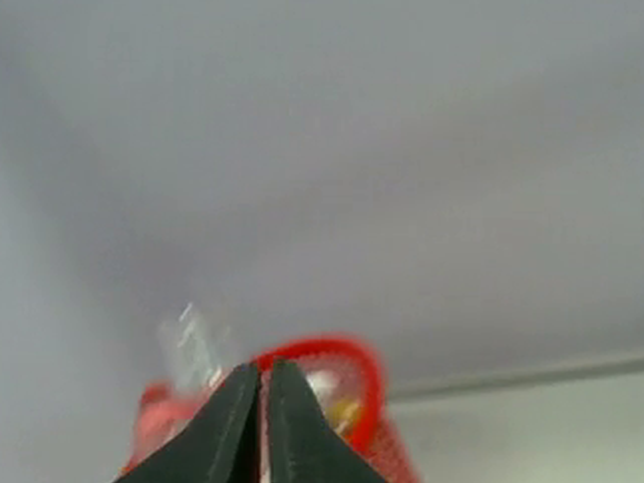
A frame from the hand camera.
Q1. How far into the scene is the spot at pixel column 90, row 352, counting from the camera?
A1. Around 90.1 centimetres.

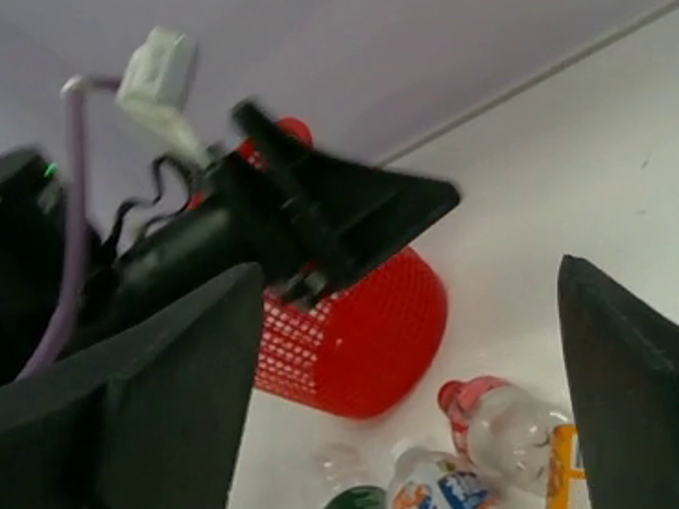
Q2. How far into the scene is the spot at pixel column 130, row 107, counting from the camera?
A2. Around 35.6 centimetres.

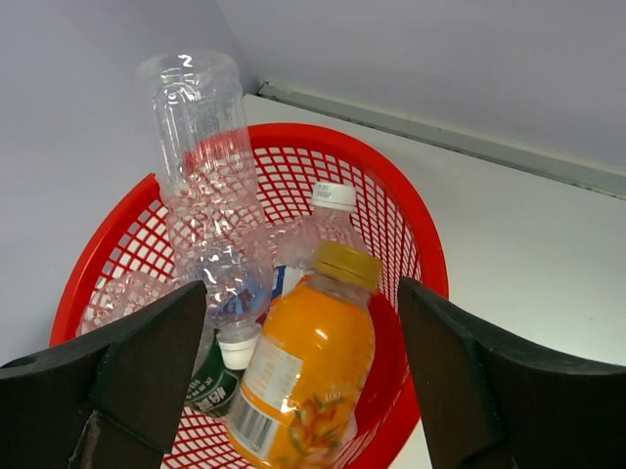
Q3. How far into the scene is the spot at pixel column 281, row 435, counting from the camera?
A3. Around 18.9 centimetres.

